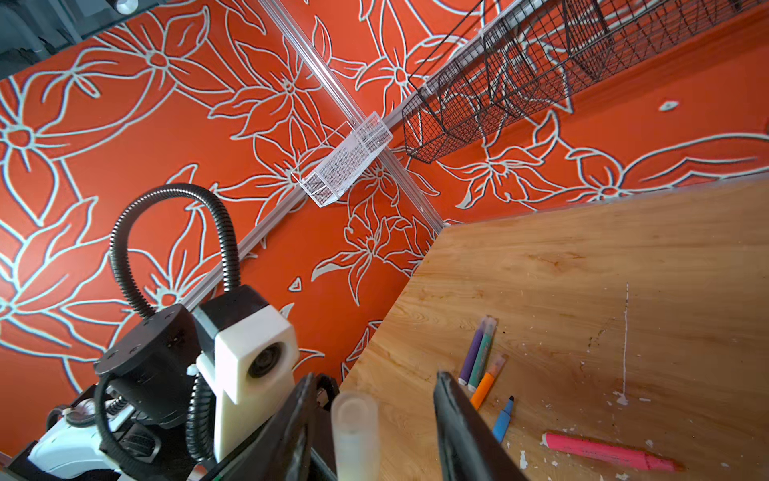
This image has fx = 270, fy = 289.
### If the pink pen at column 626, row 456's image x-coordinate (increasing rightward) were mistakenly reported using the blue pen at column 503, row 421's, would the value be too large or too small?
Too small.

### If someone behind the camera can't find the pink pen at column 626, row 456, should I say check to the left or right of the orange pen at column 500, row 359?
Right.

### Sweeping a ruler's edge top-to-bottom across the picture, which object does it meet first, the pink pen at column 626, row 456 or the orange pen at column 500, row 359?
The orange pen.

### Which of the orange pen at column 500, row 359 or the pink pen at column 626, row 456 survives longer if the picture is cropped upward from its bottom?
The orange pen.

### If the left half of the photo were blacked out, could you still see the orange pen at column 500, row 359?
Yes.

